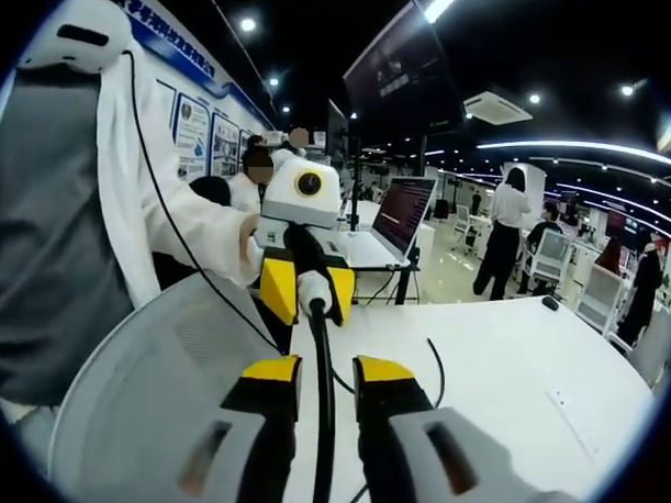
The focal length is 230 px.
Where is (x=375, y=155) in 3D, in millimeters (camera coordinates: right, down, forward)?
(854, -2067, 4629)

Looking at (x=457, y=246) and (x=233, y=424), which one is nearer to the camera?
(x=233, y=424)

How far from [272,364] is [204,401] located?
21.6 centimetres

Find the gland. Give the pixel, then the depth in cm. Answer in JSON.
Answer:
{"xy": [311, 292], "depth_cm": 14.8}

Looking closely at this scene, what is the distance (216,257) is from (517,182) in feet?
9.21

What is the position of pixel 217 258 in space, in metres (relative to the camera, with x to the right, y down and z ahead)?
(-0.158, 0.009, 0.283)

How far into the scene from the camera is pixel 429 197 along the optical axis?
0.56 m

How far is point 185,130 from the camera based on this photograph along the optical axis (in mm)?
1582

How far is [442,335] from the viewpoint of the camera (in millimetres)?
536

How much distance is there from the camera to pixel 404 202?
2.261 ft

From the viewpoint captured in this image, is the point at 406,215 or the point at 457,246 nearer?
the point at 406,215

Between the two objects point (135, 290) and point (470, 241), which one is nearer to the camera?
point (135, 290)

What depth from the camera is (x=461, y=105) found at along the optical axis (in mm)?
357

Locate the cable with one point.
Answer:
(322, 365)

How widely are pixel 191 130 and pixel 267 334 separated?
2241 mm

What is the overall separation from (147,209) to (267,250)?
25.1cm

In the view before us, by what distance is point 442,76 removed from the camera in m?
0.35

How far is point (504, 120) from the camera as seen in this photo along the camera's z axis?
2415mm

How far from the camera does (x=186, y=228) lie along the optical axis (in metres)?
0.28
